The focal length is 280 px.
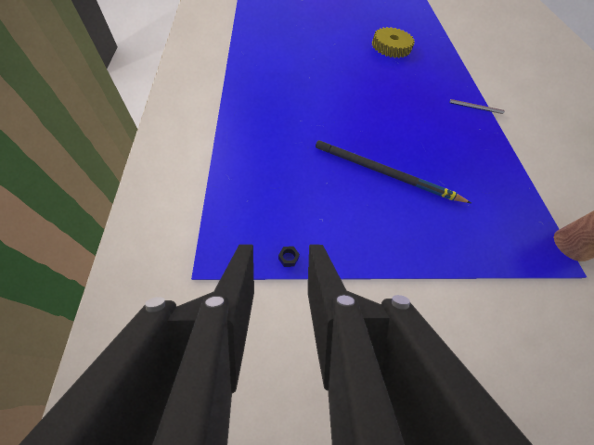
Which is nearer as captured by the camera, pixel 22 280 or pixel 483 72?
pixel 483 72

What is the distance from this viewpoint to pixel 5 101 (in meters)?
0.38

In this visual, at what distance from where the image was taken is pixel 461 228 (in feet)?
0.74

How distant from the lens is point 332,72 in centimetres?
32.2

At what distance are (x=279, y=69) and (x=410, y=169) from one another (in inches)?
7.32

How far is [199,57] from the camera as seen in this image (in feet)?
1.05

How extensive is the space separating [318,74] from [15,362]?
55.5 centimetres

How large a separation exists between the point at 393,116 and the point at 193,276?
0.809ft

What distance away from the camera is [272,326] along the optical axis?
0.18 meters

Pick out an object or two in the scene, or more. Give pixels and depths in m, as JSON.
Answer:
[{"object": "gear", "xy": [393, 42], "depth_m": 0.345}, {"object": "nut", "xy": [291, 251], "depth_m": 0.200}, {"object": "pen", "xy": [391, 171], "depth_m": 0.242}]

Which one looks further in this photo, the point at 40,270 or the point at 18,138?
the point at 40,270

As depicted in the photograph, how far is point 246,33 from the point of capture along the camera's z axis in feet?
1.15

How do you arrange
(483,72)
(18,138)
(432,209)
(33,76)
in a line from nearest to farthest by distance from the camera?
(432,209) → (483,72) → (18,138) → (33,76)

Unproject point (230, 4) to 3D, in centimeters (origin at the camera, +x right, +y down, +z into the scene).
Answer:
(-9.2, -30.3, 39.0)

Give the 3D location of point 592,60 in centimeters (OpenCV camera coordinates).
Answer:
(40.9, -22.4, 38.9)

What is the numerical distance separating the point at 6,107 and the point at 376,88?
0.49 meters

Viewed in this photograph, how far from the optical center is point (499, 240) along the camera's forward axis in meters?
0.22

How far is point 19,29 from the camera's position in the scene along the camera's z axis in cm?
40.1
